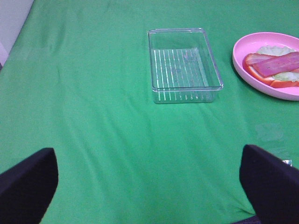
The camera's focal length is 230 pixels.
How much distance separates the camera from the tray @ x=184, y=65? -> ~53.5 cm
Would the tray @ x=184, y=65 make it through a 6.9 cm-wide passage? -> no
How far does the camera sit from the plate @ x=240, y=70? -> ~48.9 cm
